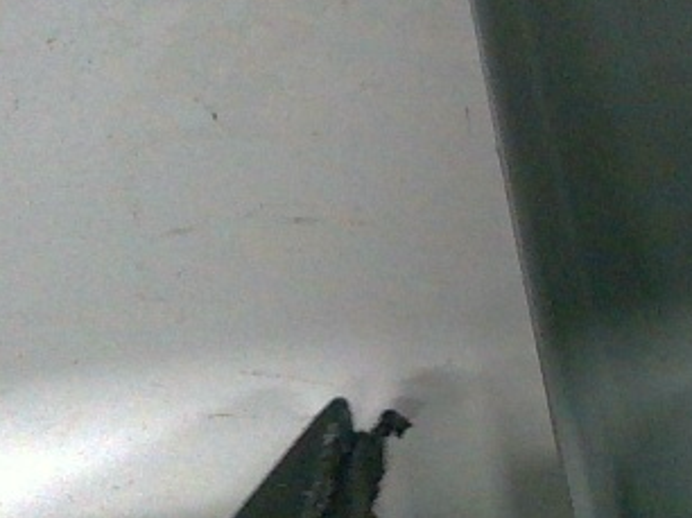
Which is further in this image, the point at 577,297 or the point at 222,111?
the point at 222,111

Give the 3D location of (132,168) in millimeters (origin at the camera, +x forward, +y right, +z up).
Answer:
(130, -29, 13)

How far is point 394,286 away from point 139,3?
0.06 m

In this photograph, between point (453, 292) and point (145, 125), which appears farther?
point (145, 125)

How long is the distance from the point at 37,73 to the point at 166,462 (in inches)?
2.50

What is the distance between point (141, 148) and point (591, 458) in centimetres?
7.4

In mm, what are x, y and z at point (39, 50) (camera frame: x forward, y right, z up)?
(142, -45, 31)

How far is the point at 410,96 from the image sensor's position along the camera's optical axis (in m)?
0.13

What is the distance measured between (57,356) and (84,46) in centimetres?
4.9

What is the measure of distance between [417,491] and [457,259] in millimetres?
30

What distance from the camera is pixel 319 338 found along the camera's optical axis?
11.4 cm

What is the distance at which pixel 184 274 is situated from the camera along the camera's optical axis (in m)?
0.12

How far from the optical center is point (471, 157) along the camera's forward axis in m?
0.12

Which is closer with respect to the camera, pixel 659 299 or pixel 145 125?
pixel 659 299

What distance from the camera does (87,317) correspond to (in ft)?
0.39

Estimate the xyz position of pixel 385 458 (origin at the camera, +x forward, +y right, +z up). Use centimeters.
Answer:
(10.4, 0.4, -2.2)

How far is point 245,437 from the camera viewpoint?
0.363ft

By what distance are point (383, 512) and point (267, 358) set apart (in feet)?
0.08

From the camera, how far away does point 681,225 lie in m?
0.11

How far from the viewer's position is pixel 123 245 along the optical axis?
0.12 meters

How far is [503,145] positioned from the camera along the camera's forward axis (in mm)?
121
